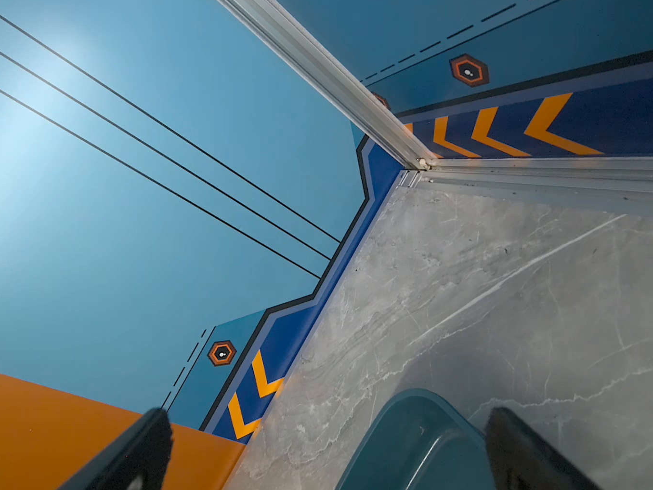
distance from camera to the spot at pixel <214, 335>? It's roughly 55.2 centimeters from the lens.
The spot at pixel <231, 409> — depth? 59.0 centimeters.
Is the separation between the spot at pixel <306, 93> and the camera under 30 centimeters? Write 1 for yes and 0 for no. 0
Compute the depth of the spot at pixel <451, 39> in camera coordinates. Roughly 32.6 centimeters.
